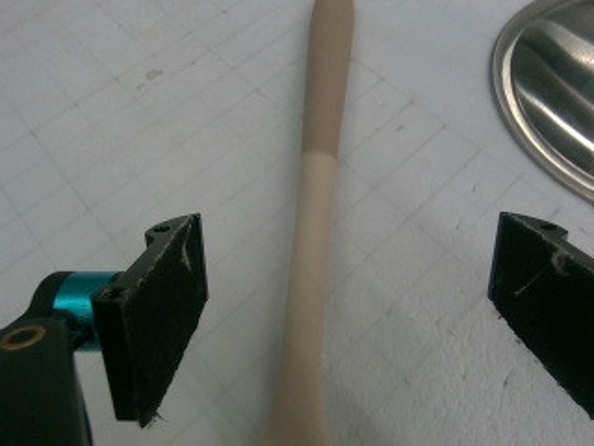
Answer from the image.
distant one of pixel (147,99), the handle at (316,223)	pixel (147,99)
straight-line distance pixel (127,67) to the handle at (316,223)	13.5 centimeters
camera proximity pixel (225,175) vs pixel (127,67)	pixel (225,175)
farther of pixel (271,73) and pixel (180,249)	pixel (271,73)
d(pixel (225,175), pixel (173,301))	10.4 centimeters
